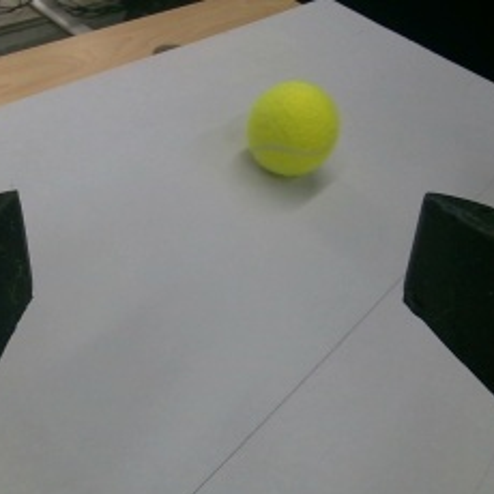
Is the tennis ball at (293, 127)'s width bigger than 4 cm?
Yep.

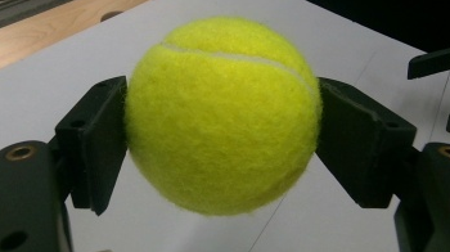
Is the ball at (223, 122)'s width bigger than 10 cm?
Nope.

